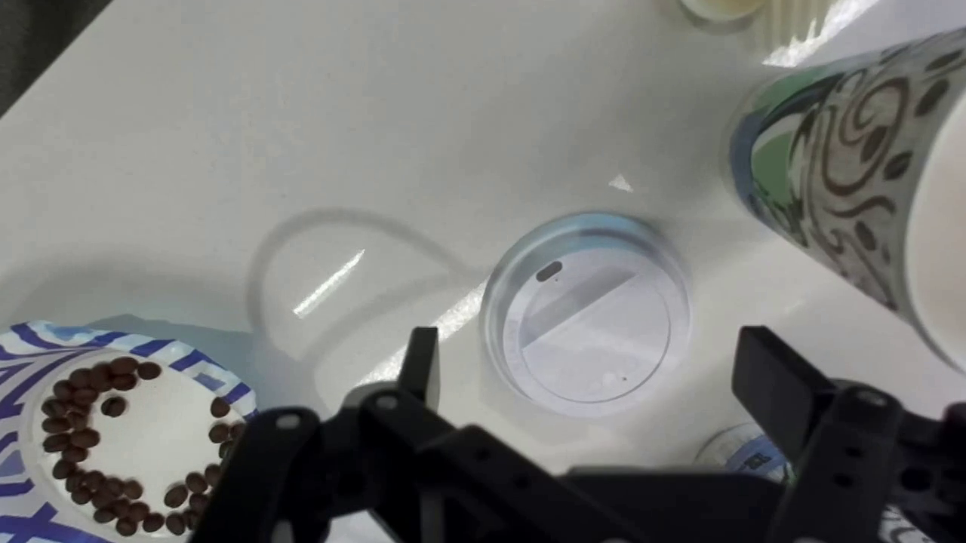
Estimate depth: the lidless cup seen at (853, 174). Tell me briefly.
Answer: 0.133 metres.
Does the lid seen at (589, 320) measure less than 0.06 metres from side to side?
Answer: No.
Could you estimate how far the counter seen at (422, 127) is from the camera? Tell me briefly.
Answer: 0.212 metres or so.
How far off is the lid seen at (589, 320) from whoever took this picture? Tell me briefly.
Answer: 0.241 metres from the camera.
